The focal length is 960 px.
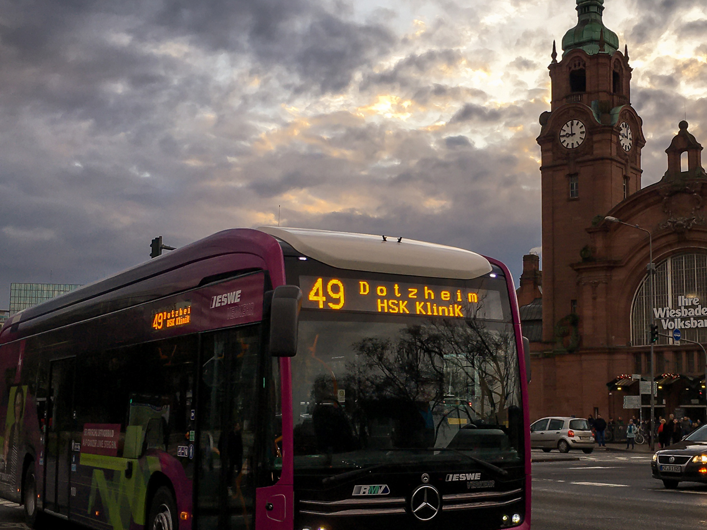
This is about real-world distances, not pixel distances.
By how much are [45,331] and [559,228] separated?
184ft

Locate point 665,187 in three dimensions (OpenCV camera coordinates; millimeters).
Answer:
(19424, -4834, 58652)

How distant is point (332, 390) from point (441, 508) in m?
1.33

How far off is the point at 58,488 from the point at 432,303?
6.89 m

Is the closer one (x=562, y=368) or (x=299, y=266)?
(x=299, y=266)

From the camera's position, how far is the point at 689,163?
60986 millimetres

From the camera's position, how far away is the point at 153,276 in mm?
10782

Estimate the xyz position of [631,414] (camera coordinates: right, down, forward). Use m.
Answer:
(17.40, 9.37, 58.95)

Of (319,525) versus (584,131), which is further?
(584,131)

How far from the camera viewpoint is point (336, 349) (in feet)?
25.8

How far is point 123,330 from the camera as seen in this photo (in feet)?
36.9

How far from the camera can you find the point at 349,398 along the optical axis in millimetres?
7707

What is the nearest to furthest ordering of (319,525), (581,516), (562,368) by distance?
(319,525) → (581,516) → (562,368)

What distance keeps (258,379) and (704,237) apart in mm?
54194

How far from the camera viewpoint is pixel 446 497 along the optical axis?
785cm

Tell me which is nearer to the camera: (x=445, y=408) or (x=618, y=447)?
(x=445, y=408)

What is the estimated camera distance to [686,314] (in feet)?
191

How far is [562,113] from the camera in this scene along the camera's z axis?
67.2 meters

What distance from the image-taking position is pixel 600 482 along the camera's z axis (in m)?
23.2

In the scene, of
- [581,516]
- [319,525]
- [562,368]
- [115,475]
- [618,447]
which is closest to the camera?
[319,525]

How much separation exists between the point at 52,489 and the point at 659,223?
51759 millimetres

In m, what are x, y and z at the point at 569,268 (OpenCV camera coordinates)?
(15.09, 0.21, 66.33)

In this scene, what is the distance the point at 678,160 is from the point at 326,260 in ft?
191
